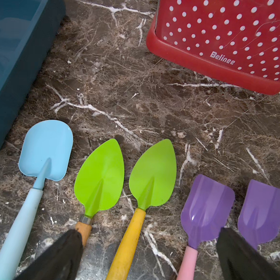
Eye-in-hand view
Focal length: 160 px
Input: would 20 inches of forward travel leave the gripper short of the red dotted toaster at [244, 37]
A) Yes B) No
Output: B
Input: Lateral offset, tool tip to the yellow handle at [127, 249]?
A) right 1.2 inches B) left 1.2 inches
Output: B
Input: Lining up with the red dotted toaster at [244, 37] — what's the left/right and up/down move for the gripper?
A) left 5.4 inches / up 4.4 inches B) right 5.4 inches / down 4.4 inches C) left 5.4 inches / down 4.4 inches D) right 5.4 inches / up 4.4 inches
Output: D
Input: From the tips of the fingers, how far forward along the approach axis is the yellow handle at [127, 249]?
A) 2.9 inches B) 1.5 inches C) 10.0 inches D) 5.4 inches
Output: A
